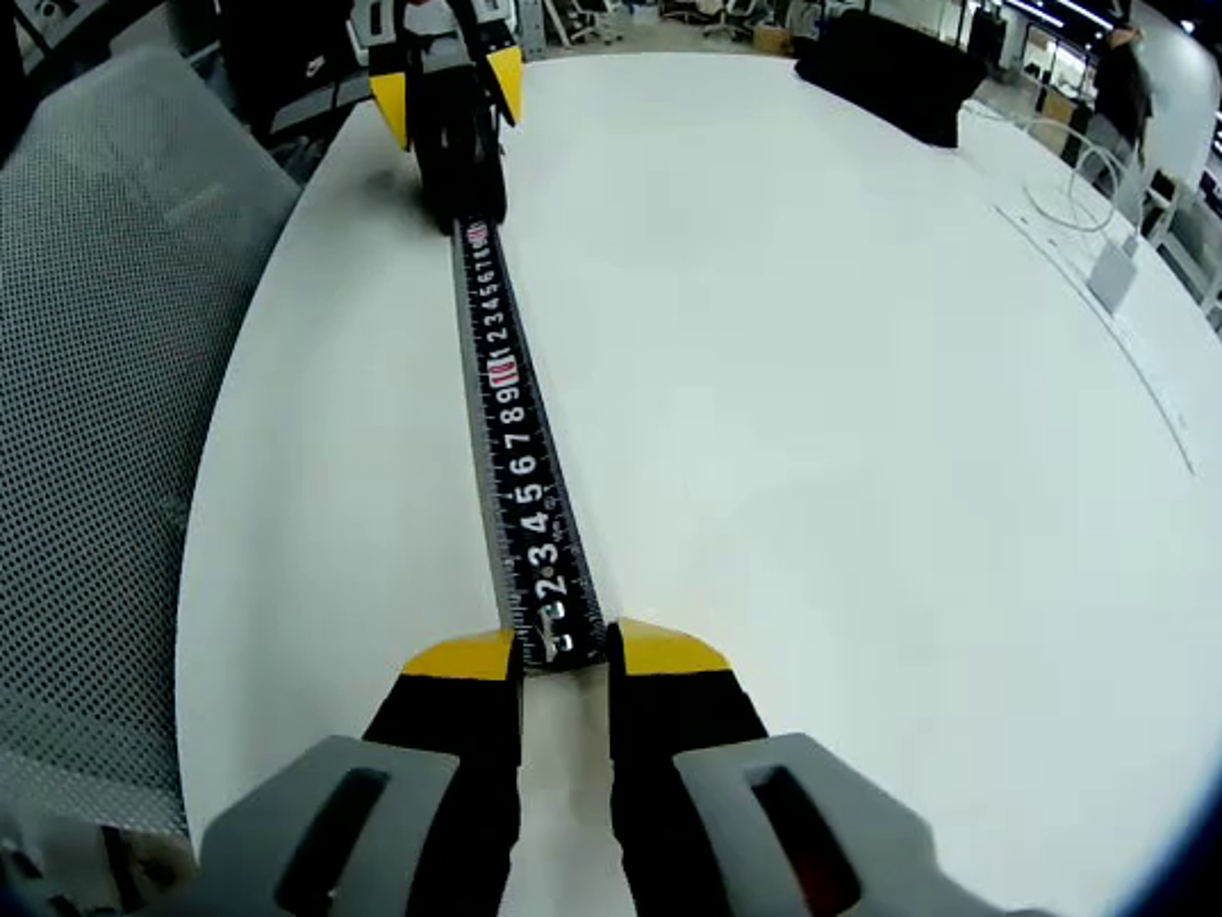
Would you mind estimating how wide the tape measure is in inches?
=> 1.0
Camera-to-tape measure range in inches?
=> 4.9
